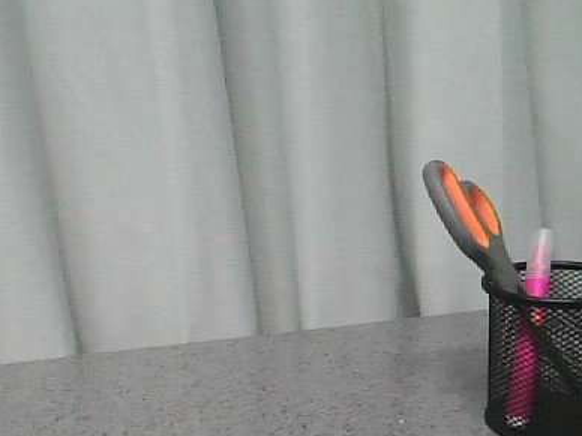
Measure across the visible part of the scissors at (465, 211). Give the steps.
Physical size ≈ 9.0 cm
Opposite edges: (441, 162), (505, 289)
Size in the image = √((505 - 441)² + (289 - 162)²) = 142 px
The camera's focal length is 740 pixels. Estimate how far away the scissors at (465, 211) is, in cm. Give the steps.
Depth = focal length · physical size / size in the image = 740 · 9.0 / 142 = 46.9 cm
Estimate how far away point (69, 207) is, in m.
0.641
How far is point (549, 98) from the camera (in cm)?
69.4
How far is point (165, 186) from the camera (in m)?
0.613
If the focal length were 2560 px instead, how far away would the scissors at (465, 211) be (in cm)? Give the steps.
Depth = focal length · physical size / size in the image = 2560 · 9.0 / 142 = 162.3 cm
